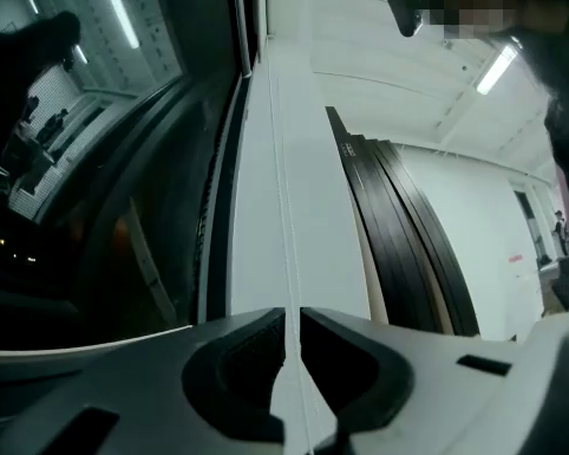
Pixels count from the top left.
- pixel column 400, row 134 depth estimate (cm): 193.2
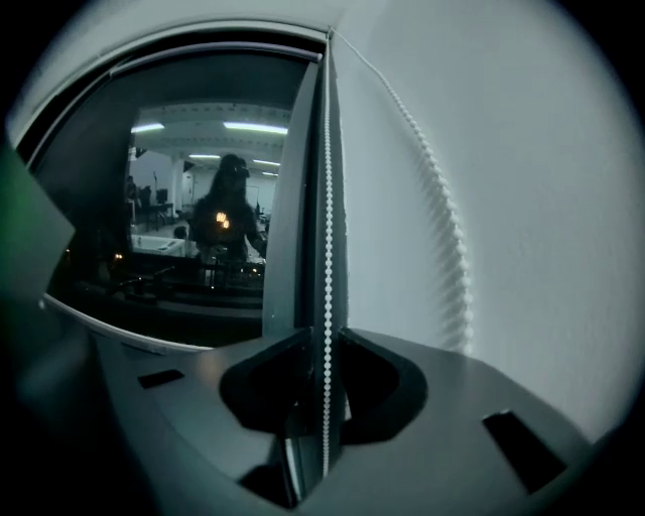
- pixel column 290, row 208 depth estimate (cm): 14.4
